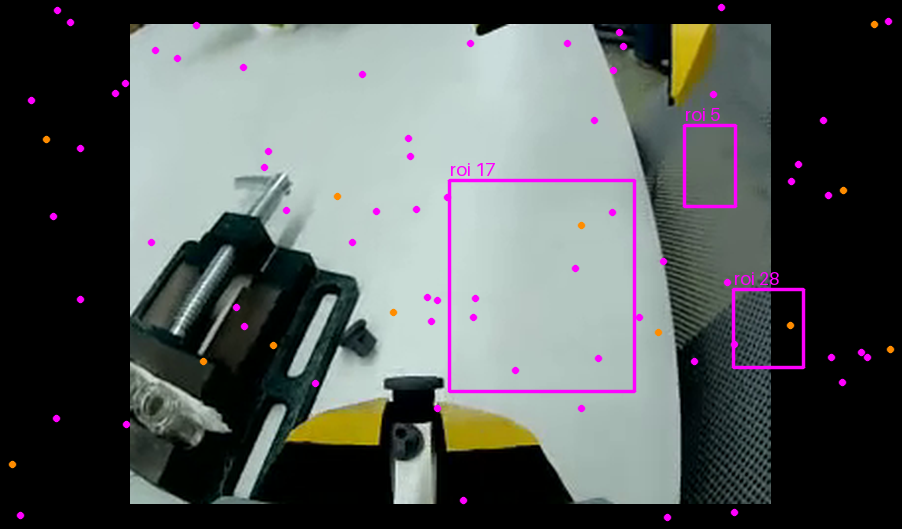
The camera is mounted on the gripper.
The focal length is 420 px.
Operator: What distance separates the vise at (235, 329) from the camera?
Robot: I'd estimate 0.185 m.
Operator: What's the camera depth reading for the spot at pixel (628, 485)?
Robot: Depth: 0.162 m.
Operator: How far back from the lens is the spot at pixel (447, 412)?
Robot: It's roughly 0.113 m from the lens.
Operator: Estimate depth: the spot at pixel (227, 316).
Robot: The spot at pixel (227, 316) sits about 0.190 m away.
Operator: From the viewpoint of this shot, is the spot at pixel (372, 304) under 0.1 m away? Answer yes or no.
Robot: No
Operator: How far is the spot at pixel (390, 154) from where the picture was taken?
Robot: Roughly 0.327 m.
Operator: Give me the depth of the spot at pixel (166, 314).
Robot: That's 0.186 m.
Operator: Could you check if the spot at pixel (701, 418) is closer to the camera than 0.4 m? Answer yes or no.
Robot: Yes
